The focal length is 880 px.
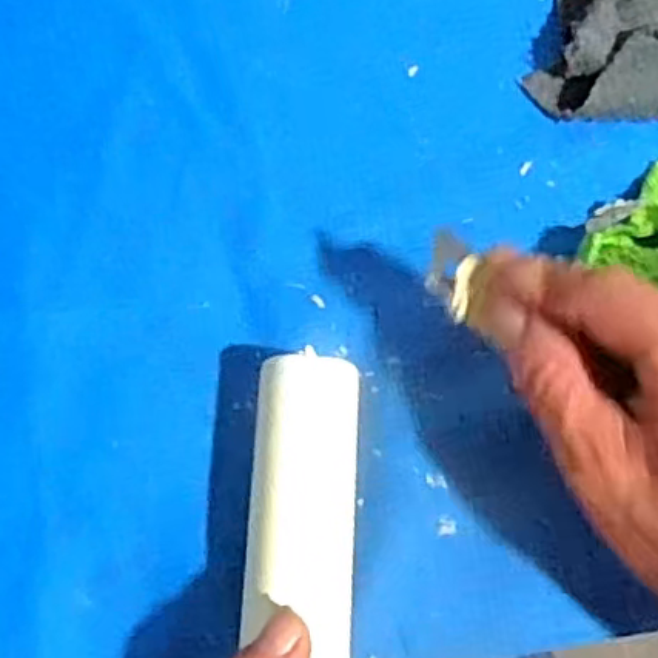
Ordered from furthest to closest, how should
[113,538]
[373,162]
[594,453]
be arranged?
[373,162] → [113,538] → [594,453]

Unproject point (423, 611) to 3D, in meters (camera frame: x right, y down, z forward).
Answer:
(0.032, 0.097, 0.319)

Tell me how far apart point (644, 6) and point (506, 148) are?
0.288ft

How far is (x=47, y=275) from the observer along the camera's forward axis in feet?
1.11

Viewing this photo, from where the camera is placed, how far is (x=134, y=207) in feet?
1.15

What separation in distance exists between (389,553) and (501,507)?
0.04m

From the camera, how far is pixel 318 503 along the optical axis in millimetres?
303

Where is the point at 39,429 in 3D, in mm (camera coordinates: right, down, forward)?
(-107, 37, 325)

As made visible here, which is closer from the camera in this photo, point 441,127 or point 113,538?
point 113,538

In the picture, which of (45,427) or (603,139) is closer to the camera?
(45,427)

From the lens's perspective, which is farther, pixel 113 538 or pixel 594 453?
pixel 113 538

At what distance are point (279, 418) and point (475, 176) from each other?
139 mm

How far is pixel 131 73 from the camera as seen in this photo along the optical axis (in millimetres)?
369

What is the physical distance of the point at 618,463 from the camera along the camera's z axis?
263mm

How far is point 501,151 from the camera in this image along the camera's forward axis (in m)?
0.37

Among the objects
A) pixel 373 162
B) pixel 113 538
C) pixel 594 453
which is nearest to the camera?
pixel 594 453

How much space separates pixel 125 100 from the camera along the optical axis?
1.201ft

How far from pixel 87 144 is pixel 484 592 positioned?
9.14 inches

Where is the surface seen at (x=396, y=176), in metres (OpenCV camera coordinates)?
(0.028, -0.064, 0.365)

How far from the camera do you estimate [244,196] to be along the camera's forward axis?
35.6 cm

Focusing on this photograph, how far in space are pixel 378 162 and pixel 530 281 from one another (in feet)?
0.36

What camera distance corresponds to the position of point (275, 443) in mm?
303

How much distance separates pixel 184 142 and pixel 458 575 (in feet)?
0.65
